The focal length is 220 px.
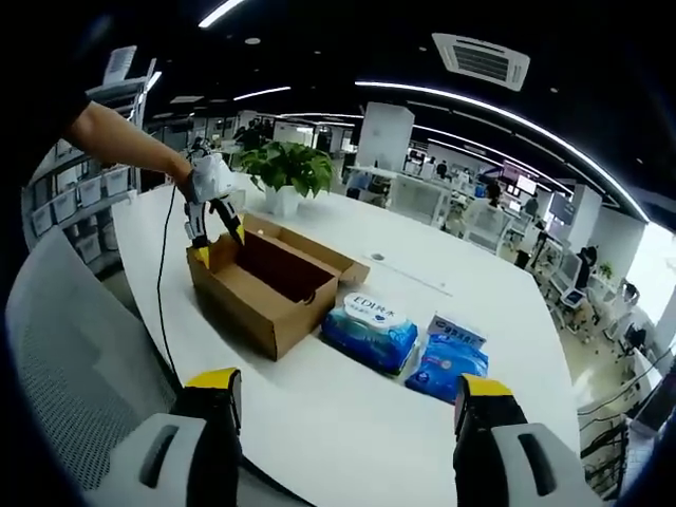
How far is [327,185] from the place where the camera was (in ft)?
2.649

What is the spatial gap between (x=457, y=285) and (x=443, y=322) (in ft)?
0.957

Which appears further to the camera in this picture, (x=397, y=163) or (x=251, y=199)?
(x=397, y=163)

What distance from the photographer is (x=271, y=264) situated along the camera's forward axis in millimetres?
459

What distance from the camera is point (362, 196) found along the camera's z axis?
452.0cm

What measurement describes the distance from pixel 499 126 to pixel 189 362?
6.310 m

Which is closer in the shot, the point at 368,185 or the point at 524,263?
the point at 524,263

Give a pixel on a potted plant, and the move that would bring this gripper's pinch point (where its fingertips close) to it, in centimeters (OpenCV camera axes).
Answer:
(285, 169), offset (-23.6, -41.7, 58.9)

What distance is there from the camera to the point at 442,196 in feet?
5.768

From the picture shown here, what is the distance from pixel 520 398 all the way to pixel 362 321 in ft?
1.193

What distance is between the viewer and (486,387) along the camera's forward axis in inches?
3.27

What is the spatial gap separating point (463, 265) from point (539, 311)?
1.174ft

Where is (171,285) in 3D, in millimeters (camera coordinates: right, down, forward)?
(-403, 34, 390)

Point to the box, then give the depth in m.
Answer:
(269, 280), 0.472 m

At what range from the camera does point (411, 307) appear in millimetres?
494

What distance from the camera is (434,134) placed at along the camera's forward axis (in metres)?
5.148

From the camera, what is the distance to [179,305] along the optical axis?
0.350 meters

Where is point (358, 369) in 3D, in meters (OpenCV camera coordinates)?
(0.016, 0.157, 0.331)

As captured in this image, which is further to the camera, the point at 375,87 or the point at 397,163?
the point at 397,163

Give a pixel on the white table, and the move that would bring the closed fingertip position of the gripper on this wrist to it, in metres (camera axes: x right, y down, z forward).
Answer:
(423,285), offset (0.192, -0.014, 0.458)
